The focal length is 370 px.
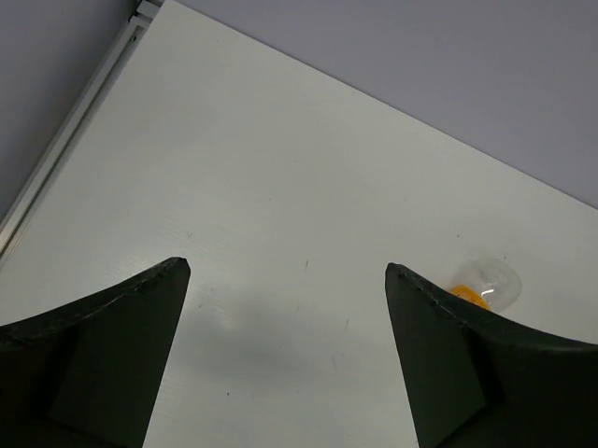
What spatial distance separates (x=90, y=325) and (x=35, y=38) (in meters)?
0.417

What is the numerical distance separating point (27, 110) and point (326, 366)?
438mm

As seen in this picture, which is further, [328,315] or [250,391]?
[328,315]

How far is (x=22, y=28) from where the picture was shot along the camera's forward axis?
1.141 ft

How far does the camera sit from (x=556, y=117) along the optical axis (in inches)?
17.57

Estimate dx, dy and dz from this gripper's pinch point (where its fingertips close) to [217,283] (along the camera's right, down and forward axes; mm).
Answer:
(-87, 47, 267)

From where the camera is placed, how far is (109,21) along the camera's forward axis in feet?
1.546

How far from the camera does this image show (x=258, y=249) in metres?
0.436

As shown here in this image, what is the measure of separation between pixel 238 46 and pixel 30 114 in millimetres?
261

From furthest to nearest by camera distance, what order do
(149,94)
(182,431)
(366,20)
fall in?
(149,94)
(366,20)
(182,431)

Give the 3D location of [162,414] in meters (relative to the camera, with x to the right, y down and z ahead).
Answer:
(-0.141, 0.193, 0.373)

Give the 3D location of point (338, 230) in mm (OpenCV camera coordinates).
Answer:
(50, 3, 467)

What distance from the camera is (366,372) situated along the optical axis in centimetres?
43.6

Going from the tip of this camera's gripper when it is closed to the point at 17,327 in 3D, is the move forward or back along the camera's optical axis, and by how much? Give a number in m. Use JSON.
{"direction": "back", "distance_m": 0.071}

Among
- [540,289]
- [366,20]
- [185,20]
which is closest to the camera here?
[366,20]

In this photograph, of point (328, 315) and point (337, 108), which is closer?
point (328, 315)

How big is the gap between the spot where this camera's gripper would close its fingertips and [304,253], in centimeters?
30.0

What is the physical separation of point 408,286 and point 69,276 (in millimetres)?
382

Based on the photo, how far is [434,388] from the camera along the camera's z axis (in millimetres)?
94

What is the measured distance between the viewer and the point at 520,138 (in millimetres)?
499

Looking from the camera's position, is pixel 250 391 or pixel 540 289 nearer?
pixel 250 391

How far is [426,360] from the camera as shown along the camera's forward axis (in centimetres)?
10.1

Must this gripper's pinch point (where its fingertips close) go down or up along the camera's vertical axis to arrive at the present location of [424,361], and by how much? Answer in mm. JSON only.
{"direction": "down", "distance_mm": 21}

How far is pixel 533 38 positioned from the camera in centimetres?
36.7

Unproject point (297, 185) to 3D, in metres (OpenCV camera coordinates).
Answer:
(-0.002, -0.054, 0.467)

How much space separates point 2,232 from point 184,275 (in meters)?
0.365

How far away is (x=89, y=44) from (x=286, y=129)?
0.265 meters
